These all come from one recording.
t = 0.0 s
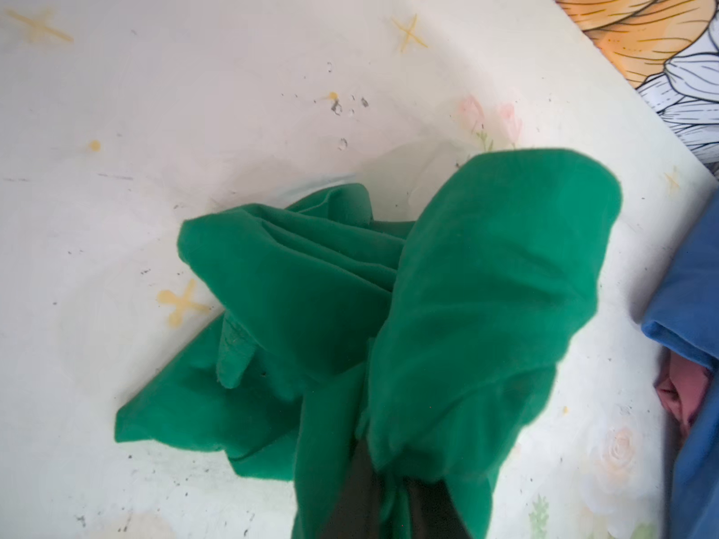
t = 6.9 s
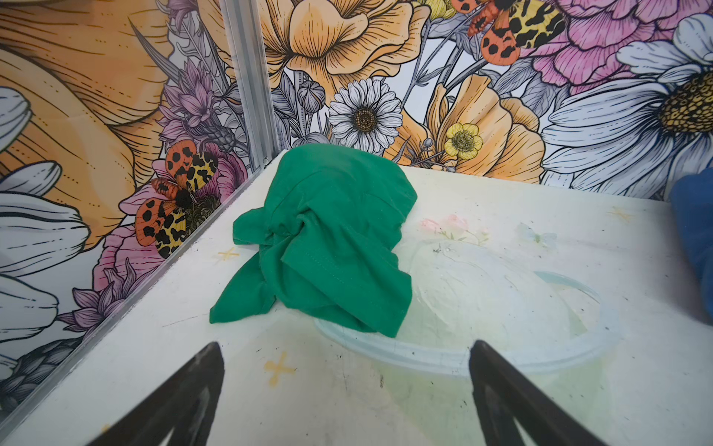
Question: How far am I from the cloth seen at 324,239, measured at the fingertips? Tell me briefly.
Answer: The Euclidean distance from the gripper fingertips to the cloth seen at 324,239 is 11.7 cm.

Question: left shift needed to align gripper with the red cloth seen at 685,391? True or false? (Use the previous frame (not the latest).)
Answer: False.

